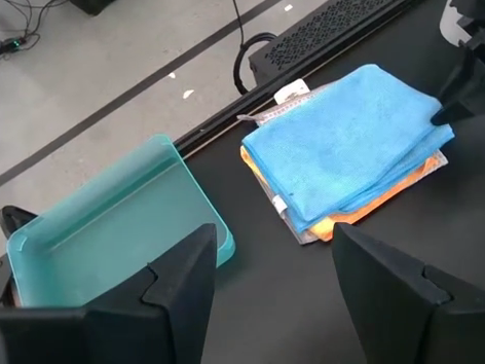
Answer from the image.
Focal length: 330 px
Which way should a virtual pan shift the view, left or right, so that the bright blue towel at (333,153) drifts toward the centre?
right
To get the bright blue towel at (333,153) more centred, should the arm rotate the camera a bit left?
no
